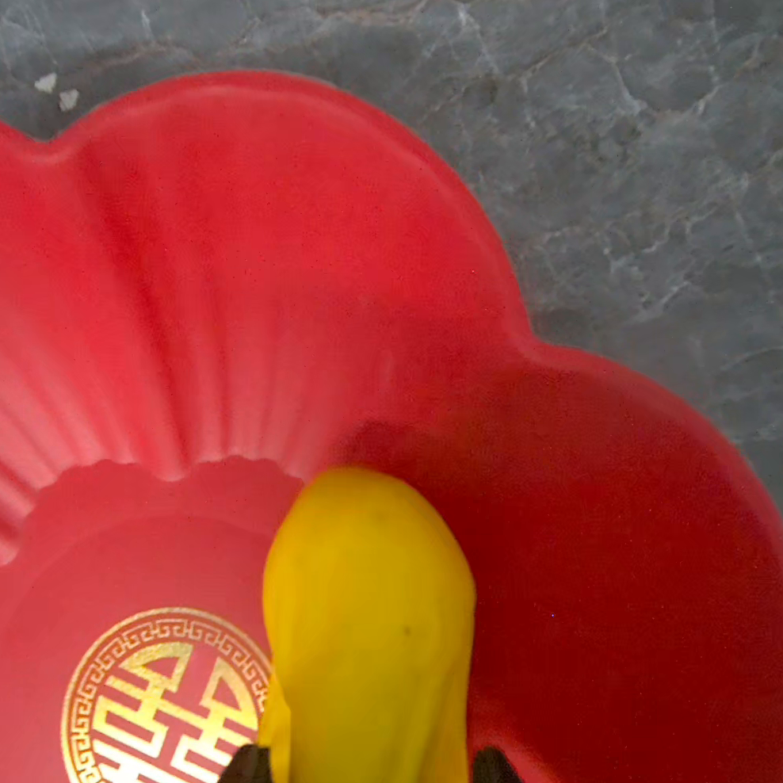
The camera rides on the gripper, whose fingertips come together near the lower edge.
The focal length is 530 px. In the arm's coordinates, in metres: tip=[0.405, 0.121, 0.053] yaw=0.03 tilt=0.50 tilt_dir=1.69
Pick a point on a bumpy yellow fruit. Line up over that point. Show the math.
Bumpy yellow fruit: at (368, 598)
Spot straight below the gripper: (373, 766)
Offset right in the picture ≈ 0.000 m
Offset up in the picture ≈ 0.029 m
Picture right, in the arm's axes = (cos(yaw), sin(yaw)) = (cos(0.03), sin(0.03)) = (1.000, 0.030)
Picture up, in the arm's axes = (-sin(yaw), cos(yaw)) = (-0.030, 1.000)
Move = offset right * picture right + offset up * picture up = 0.000 * (1.000, 0.030) + 0.029 * (-0.030, 1.000) = (-0.001, 0.029) m
Target = tip + move = (0.405, 0.121) + (-0.001, 0.029) = (0.404, 0.150) m
Distance to move = sqrt((-0.001)^2 + 0.029^2) = 0.029 m
Lined up before the move (within 0.02 m)? 0.029 >= 0.02, so no
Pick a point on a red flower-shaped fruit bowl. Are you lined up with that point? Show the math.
Red flower-shaped fruit bowl: at (9, 371)
Spot straight below the gripper: (373, 766)
Offset right in the picture ≈ -0.083 m
Offset up in the picture ≈ 0.072 m
Picture right, in the arm's axes = (cos(yaw), sin(yaw)) = (cos(0.03), sin(0.03)) = (1.000, 0.030)
Picture up, in the arm's axes = (-sin(yaw), cos(yaw)) = (-0.030, 1.000)
Move = offset right * picture right + offset up * picture up = -0.083 * (1.000, 0.030) + 0.072 * (-0.030, 1.000) = (-0.085, 0.070) m
Target = tip + move = (0.405, 0.121) + (-0.085, 0.070) = (0.320, 0.191) m
Distance to move = sqrt((-0.085)^2 + 0.070^2) = 0.110 m
Lined up (within 0.02 m)? 0.110 >= 0.02, so no
